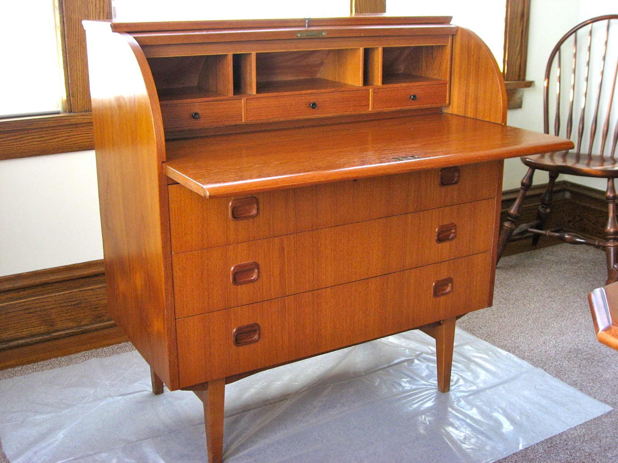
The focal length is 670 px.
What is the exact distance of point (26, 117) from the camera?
2.23m

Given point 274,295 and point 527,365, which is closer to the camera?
point 274,295

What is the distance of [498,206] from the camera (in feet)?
6.53

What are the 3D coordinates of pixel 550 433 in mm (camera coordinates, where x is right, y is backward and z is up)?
(704, -1949, -588)

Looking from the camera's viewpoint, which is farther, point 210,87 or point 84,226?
point 84,226

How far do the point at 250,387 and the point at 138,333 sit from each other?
512 mm

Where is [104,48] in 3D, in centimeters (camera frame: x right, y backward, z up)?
(-51, -168, 46)

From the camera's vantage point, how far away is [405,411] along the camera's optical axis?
2.06 meters

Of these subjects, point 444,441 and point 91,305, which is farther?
point 91,305

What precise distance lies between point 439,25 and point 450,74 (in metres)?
0.16

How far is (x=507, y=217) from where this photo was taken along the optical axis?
10.6ft

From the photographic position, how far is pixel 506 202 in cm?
335

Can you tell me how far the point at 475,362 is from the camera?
2336 mm

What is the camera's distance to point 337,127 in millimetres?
1960

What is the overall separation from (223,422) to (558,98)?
207 centimetres

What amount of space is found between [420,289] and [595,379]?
0.77m

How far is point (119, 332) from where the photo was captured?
2.50 meters

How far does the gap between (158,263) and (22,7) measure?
3.81 feet

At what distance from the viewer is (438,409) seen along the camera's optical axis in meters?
2.07

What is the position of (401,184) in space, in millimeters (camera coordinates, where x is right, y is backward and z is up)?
(247, -1799, 126)

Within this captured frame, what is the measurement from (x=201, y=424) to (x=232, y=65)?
104cm
